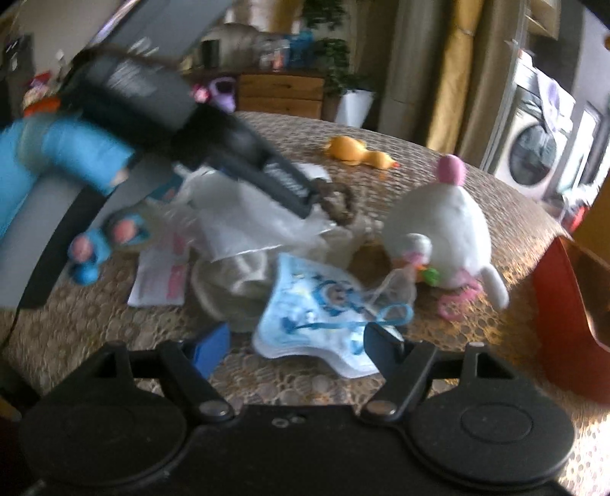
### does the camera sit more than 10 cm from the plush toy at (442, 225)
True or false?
True

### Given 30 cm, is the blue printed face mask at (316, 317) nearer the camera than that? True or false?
True

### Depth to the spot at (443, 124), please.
129.5 cm from the camera.

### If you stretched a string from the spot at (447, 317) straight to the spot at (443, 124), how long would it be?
Approximately 150.2 cm.

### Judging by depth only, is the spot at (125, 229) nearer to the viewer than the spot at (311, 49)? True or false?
True

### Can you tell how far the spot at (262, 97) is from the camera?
Roughly 144.4 cm from the viewpoint.

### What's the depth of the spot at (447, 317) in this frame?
About 21.7 cm.

